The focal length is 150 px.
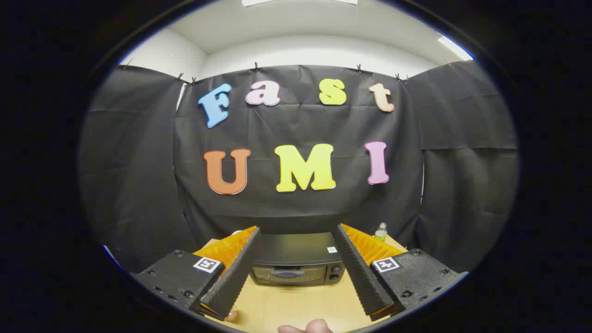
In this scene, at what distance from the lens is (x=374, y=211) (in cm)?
87.3

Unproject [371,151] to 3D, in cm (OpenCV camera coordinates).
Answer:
(46.2, -13.0, 88.4)

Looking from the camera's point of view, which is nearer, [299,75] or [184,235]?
[184,235]

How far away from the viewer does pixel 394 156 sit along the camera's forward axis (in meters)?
0.891

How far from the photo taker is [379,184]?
881mm

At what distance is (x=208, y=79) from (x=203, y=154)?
0.770m

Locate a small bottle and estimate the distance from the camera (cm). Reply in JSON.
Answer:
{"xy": [381, 231], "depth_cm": 56.6}

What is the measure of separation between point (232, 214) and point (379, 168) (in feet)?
3.242

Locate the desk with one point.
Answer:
[296, 305]

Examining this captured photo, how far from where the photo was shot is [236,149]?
84.8cm

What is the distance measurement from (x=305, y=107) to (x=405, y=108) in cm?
82.7

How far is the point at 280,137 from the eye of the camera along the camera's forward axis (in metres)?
0.867

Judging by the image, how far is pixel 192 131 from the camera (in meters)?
0.813

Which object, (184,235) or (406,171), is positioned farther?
(406,171)

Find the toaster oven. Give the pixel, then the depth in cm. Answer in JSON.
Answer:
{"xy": [296, 263], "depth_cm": 38.9}

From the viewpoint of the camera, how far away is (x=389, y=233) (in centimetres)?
86.8

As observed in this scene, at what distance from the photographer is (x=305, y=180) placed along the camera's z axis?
86.6 cm

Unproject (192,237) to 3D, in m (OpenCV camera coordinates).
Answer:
(-0.759, 0.551, 0.726)

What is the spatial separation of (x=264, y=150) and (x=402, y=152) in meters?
0.946
